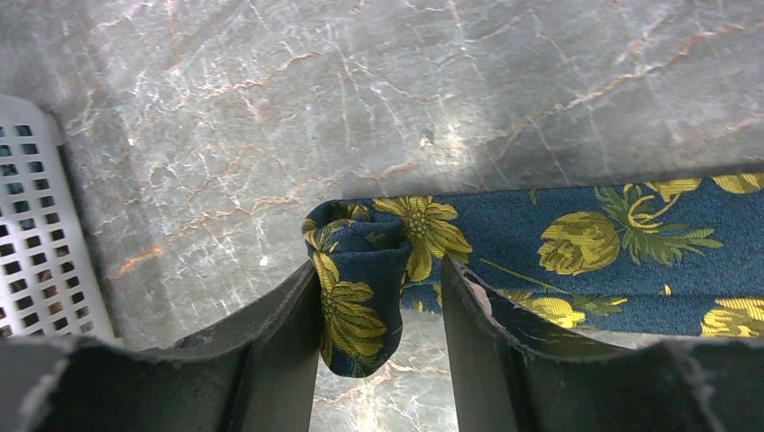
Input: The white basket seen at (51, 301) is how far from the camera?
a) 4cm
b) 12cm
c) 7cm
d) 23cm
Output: d
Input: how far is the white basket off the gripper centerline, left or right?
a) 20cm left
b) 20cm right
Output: a
